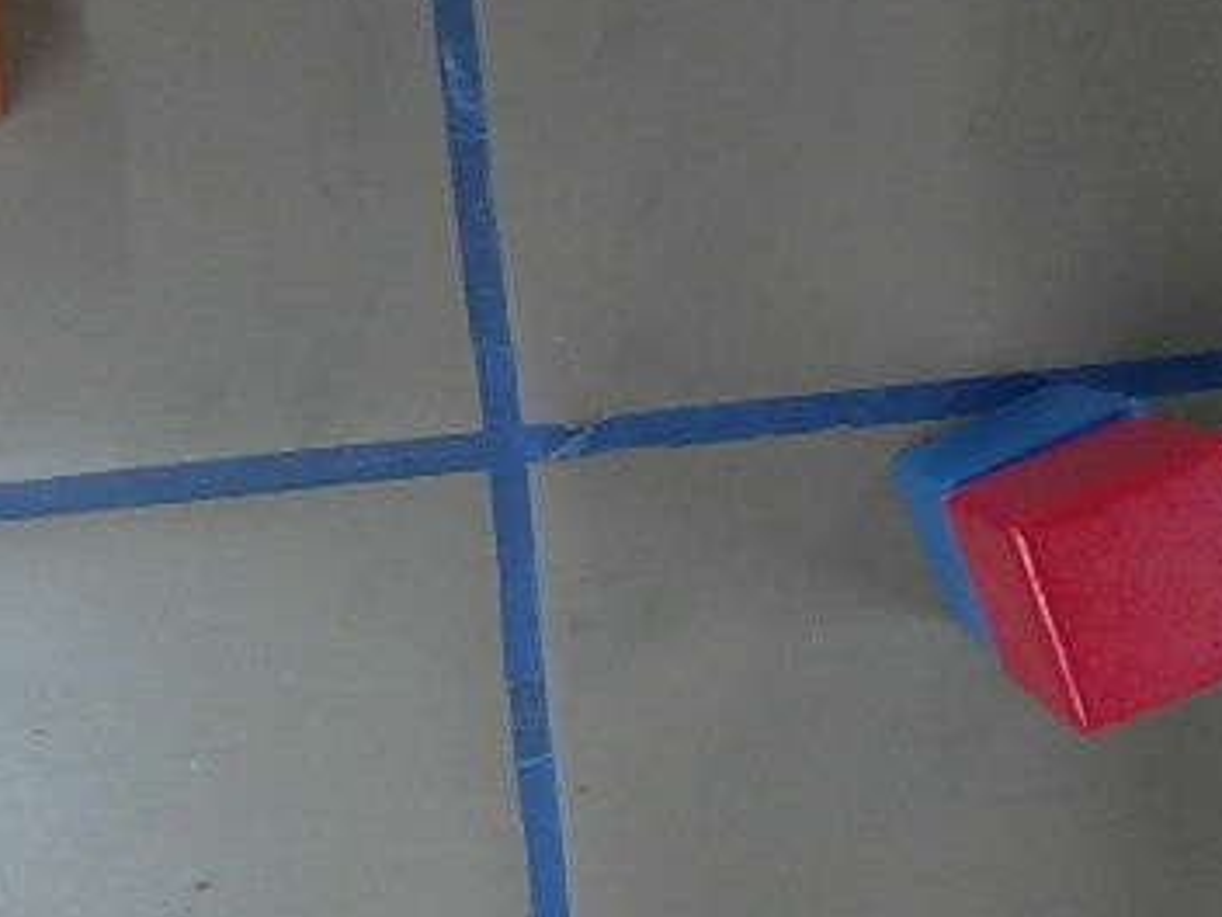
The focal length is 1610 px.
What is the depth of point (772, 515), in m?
0.417
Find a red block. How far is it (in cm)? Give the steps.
Pixel: (1116, 554)
Opposite edges: (1074, 439), (1178, 700)
Apparent size = √((1178 - 1074)² + (700 - 439)²) = 281 px
True size ≈ 6.2 cm
Depth = focal length × true size / apparent size = 1610 × 6.2 / 281 = 35.5 cm
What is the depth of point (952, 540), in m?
0.377
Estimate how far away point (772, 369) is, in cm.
40.8
